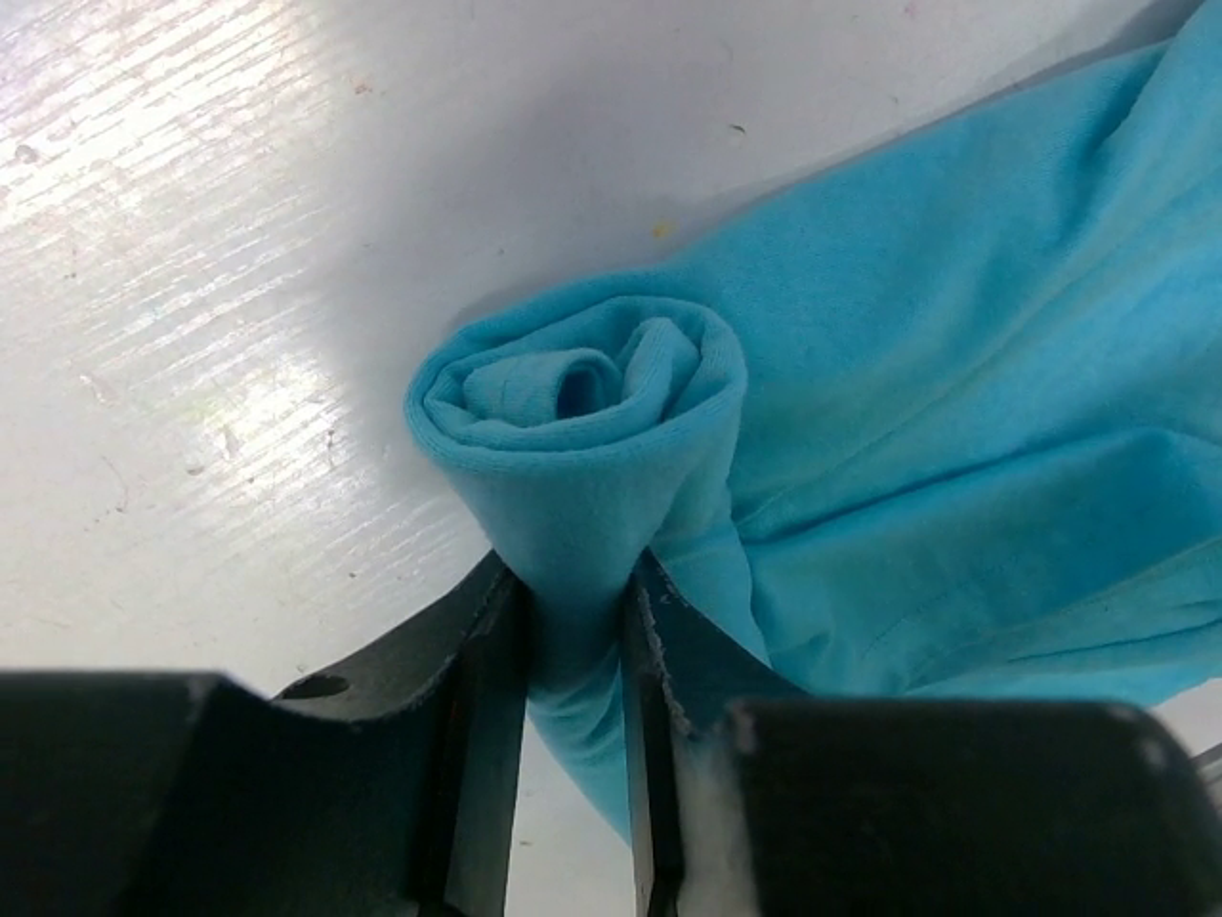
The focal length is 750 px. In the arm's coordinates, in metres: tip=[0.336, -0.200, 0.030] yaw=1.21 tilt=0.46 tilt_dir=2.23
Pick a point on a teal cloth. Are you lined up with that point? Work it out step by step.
Teal cloth: at (902, 419)
Spot straight below the gripper: (578, 552)
Gap right in the image ≈ 0.073 m
Gap up in the image ≈ 0.019 m
Image right, in the arm's axes = (cos(yaw), sin(yaw)) = (cos(1.21), sin(1.21)) = (0.353, 0.936)
Image up, in the arm's axes = (-sin(yaw), cos(yaw)) = (-0.936, 0.353)
Move = gap right · image right + gap up · image up = 0.073 · (0.353, 0.936) + 0.019 · (-0.936, 0.353) = (0.008, 0.075) m
Goal = tip + move = (0.336, -0.200) + (0.008, 0.075) = (0.344, -0.125) m
Distance to move = √(0.008² + 0.075²) = 0.075 m
Lined up (within 0.02 m)? 0.075 ≥ 0.02, so no
